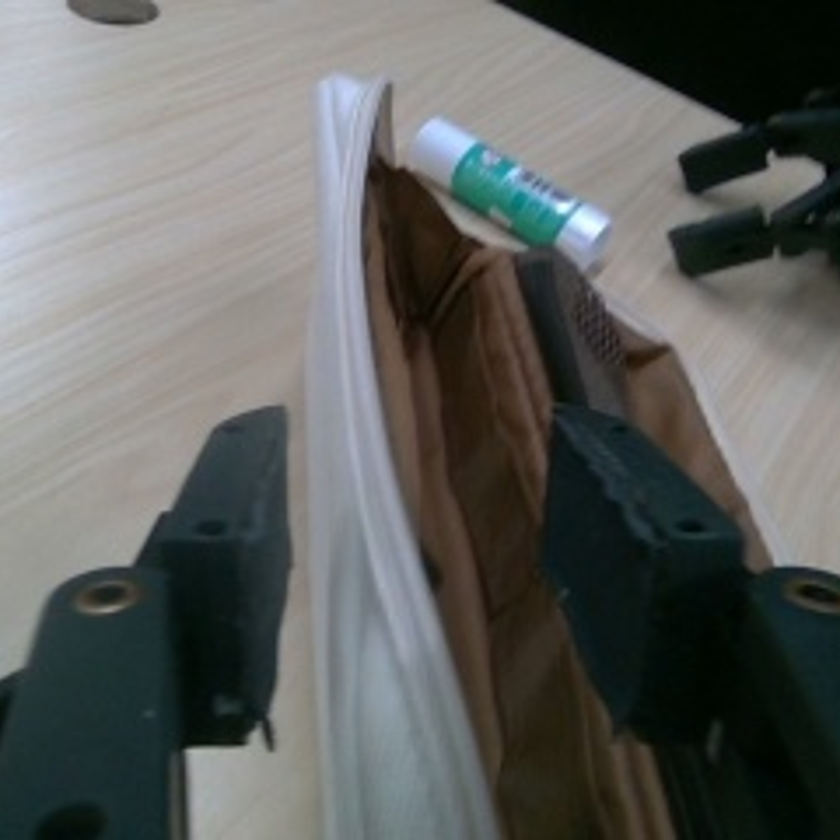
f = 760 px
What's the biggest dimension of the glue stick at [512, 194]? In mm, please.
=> Approximately 98 mm.
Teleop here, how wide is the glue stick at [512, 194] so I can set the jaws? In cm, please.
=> Approximately 2.6 cm.
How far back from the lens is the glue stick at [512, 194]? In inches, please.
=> Approximately 13.0 in.
